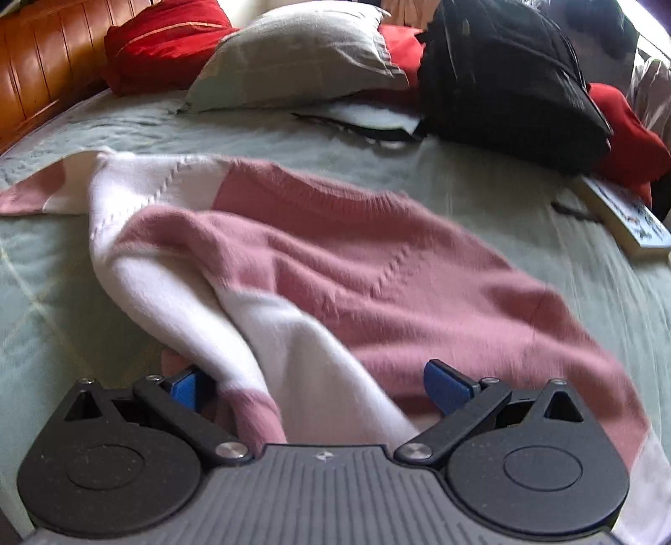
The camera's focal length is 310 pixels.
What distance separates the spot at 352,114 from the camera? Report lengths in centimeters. Somewhere near 47.9 cm.
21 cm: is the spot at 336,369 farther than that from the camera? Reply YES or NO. NO
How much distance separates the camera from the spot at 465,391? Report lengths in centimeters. I'd say 9.3 cm.
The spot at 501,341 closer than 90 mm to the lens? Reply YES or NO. NO
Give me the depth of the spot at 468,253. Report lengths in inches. Maybe 9.9 in.
